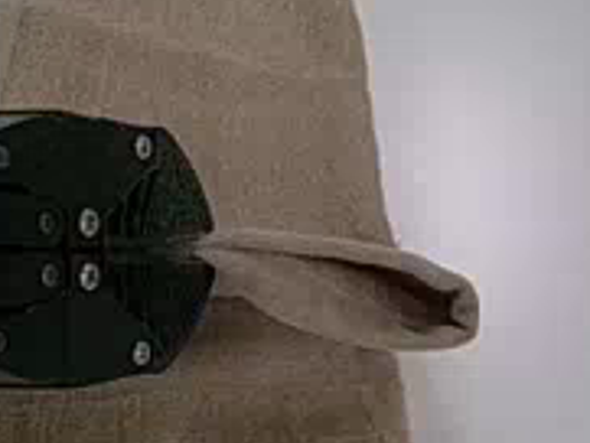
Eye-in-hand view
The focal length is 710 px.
| depth at the spot at pixel column 454, row 262 | 0.35 meters |
| depth at the spot at pixel column 464, row 144 | 0.40 meters |
| depth at the spot at pixel column 383, row 135 | 0.38 meters |
| depth at the spot at pixel column 356, row 418 | 0.27 meters |
| depth at the spot at pixel column 301, row 223 | 0.32 meters |
